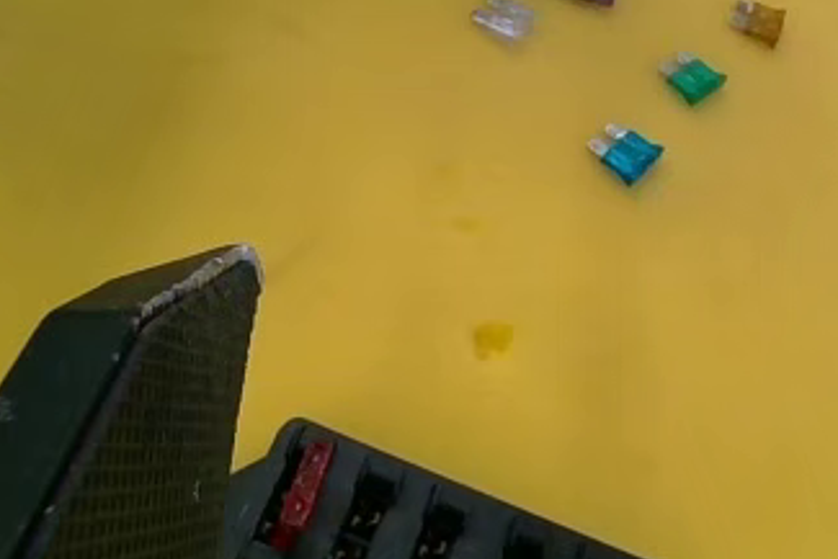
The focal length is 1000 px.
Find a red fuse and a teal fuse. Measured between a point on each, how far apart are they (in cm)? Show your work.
Red fuse: at (315, 459), depth ≈ 19.0 cm
Teal fuse: at (625, 150), depth ≈ 30.2 cm
Offset across the image ≈ 9.6 cm
Depth offset = 30.2 − 19.0 = 11.2 cm
Total distance = √(offset across the image² + depth offset²) = √(9.6² + 11.2²) = 14.8 cm
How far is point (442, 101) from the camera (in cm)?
29.6
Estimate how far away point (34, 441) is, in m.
0.063
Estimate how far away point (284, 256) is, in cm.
25.1
